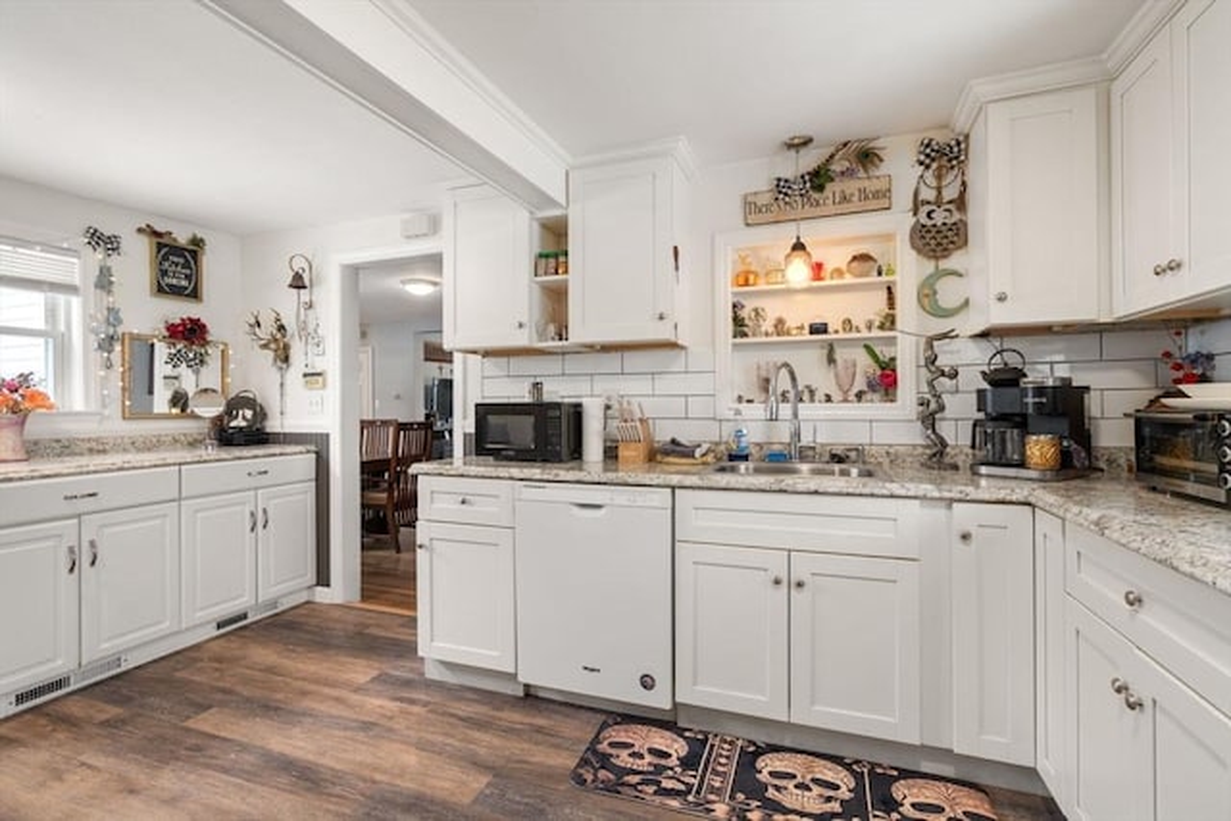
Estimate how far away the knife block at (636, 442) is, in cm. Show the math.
Edges: (634, 418), (634, 466)
True size: about 21.3 cm
Apparent size = 466 - 418 = 48 px
Focal length: about 570 px
Depth = focal length * true size / apparent size = 570 * 21.3 / 48 = 252.9 cm
